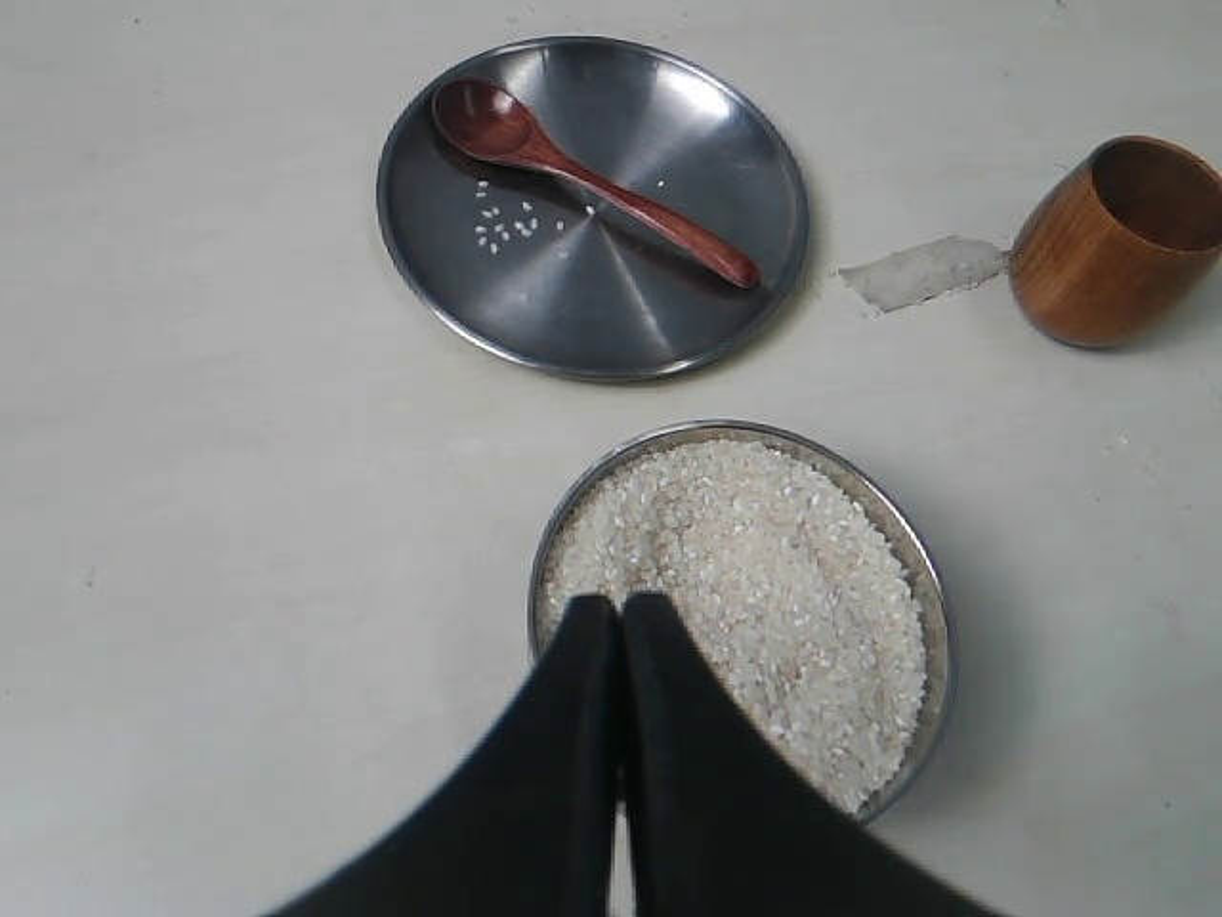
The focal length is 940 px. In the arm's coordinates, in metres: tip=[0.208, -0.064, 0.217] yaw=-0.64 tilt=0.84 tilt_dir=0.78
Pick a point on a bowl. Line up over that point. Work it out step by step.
Bowl: pixel (930, 595)
Spot straight below the gripper: (500, 810)
Error right in the image ~ 0.137 m
Error up in the image ~ 0.064 m
Image right, in the arm's axes = (cos(yaw), sin(yaw)) = (cos(-0.64), sin(-0.64)) = (0.802, -0.597)
Image up, in the arm's axes = (-sin(yaw), cos(yaw)) = (0.597, 0.802)
Move = error right * image right + error up * image up = 0.137 * (0.802, -0.597) + 0.064 * (0.597, 0.802) = (0.148, -0.030) m
New position = tip + move = (0.208, -0.064) + (0.148, -0.030) = (0.356, -0.094) m
Distance to move = sqrt(0.148**2 + (-0.030)**2) = 0.151 m
Lined up to begin with (within 0.02 m)? 0.151 >= 0.02, so no
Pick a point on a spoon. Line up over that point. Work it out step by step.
Spoon: pixel (594, 182)
Spot straight below the gripper: (500, 810)
Error right in the image ~ 0.028 m
Error up in the image ~ 0.270 m
Image right, in the arm's axes = (cos(yaw), sin(yaw)) = (cos(-0.64), sin(-0.64)) = (0.802, -0.597)
Image up, in the arm's axes = (-sin(yaw), cos(yaw)) = (0.597, 0.802)
Move = error right * image right + error up * image up = 0.028 * (0.802, -0.597) + 0.270 * (0.597, 0.802) = (0.184, 0.200) m
New position = tip + move = (0.208, -0.064) + (0.184, 0.200) = (0.392, 0.136) m
Distance to move = sqrt(0.184**2 + 0.200**2) = 0.272 m
Lined up to begin with (within 0.02 m)? 0.272 >= 0.02, so no
